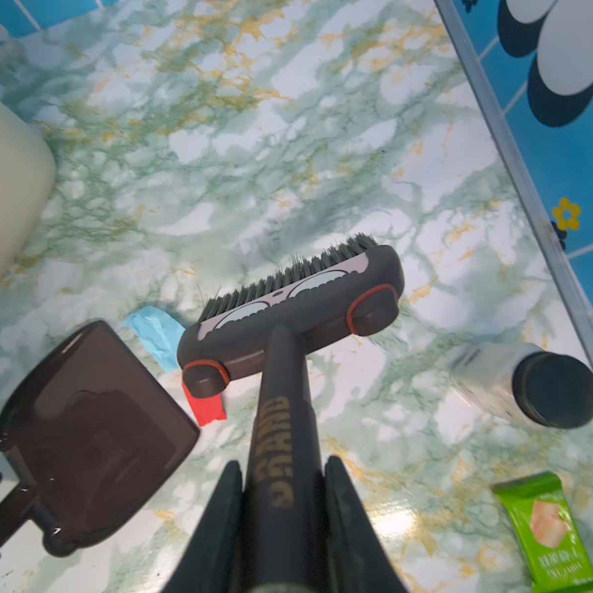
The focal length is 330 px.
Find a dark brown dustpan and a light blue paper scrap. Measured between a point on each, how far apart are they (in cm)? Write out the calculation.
Dark brown dustpan: at (94, 435), depth ~ 31.9 cm
Light blue paper scrap: at (159, 332), depth ~ 33.0 cm
Gap in the image plane ~ 11.0 cm
Depth gap = 33.0 - 31.9 = 1.1 cm
Distance = sqrt(gap in the image plane**2 + depth gap**2) = sqrt(11.0**2 + 1.1**2) = 11.1 cm
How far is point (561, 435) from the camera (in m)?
0.286
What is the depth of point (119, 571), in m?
0.309
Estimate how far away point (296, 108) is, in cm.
37.2
